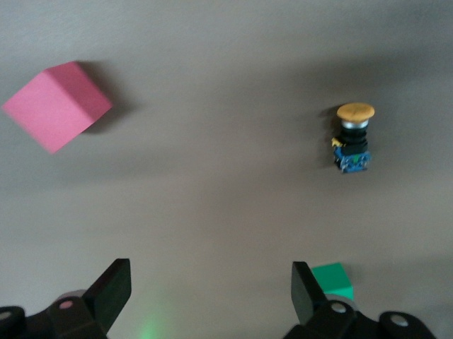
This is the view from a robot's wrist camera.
To aim the arm at the button seen at (352, 136), jog it six inches right and four inches up.
Going by the hand-eye camera, the hand must shift toward the red cube seen at (57, 104) up.
Relative to the jaws, the side-to-side position of the red cube seen at (57, 104) is six inches left.
The camera is separated from the button seen at (352, 136) by thirteen inches.
Ignoring sideways offset, the red cube seen at (57, 104) is ahead of the fingertips along the approach axis by four inches.
